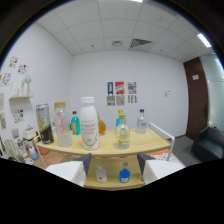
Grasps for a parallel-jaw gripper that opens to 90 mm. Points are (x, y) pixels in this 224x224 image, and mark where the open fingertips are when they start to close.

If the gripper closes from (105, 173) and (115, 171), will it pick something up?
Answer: No

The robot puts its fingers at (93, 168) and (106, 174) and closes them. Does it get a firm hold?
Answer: Yes

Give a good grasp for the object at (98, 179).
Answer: [[92, 170], [108, 171]]

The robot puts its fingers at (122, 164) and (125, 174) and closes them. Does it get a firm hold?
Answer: Yes

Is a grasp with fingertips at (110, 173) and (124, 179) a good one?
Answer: No

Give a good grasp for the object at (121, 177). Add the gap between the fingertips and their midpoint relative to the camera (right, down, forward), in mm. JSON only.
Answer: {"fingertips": [[117, 170], [132, 169]], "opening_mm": 52, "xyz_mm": [45, 200, 254]}

